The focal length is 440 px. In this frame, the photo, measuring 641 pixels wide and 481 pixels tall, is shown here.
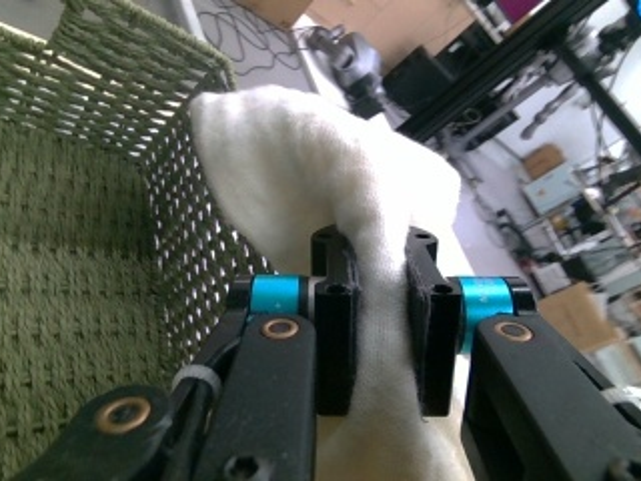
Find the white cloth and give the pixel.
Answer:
(325, 171)

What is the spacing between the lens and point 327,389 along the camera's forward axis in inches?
3.26

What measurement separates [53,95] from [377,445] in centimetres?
29.7

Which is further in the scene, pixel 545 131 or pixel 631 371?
pixel 545 131

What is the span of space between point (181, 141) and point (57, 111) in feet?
0.261

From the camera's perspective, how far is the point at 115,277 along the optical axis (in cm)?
27.5

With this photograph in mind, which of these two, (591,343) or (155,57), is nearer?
(155,57)

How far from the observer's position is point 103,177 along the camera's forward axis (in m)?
0.309

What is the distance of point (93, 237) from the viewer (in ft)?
0.913

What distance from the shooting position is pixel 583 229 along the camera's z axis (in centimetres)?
379.1

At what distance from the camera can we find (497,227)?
3526 millimetres

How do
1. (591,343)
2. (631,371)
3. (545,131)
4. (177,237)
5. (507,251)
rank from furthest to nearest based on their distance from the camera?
(545,131) → (631,371) → (507,251) → (591,343) → (177,237)

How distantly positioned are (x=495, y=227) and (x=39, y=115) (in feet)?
11.754

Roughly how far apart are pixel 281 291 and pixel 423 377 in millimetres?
31

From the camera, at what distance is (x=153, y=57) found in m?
0.280

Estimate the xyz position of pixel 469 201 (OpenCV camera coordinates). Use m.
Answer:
(1.162, -0.304, 3.360)

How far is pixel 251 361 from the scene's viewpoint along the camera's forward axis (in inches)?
2.48

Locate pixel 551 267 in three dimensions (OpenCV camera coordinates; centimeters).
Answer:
(185.8, 21.7, 344.1)
